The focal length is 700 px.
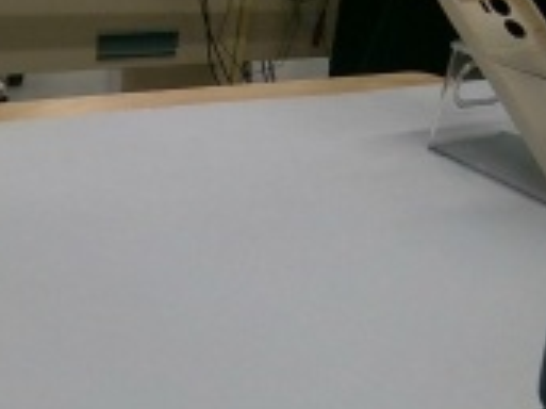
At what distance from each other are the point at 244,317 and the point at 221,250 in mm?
55

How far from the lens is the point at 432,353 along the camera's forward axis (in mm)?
287

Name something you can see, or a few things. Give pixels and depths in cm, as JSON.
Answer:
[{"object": "case", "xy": [534, 81], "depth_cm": 49.6}]

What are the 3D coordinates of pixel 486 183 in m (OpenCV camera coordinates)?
(0.132, -0.012, 0.469)

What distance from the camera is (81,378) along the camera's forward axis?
23.4 cm

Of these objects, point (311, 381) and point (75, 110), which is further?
point (75, 110)

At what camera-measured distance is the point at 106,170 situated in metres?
0.396

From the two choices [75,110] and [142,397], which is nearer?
[142,397]

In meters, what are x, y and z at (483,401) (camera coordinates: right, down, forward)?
(0.075, 0.072, 0.265)

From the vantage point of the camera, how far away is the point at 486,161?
0.487 metres

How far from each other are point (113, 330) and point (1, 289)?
0.174 feet

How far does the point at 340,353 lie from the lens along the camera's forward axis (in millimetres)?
276

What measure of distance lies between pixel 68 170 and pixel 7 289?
5.01 inches

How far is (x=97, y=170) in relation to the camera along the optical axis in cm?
39.4

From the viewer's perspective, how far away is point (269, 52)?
1.843 m

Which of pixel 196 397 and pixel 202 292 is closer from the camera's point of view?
pixel 196 397

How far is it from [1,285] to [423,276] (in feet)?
0.637

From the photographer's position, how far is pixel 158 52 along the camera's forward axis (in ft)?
5.458
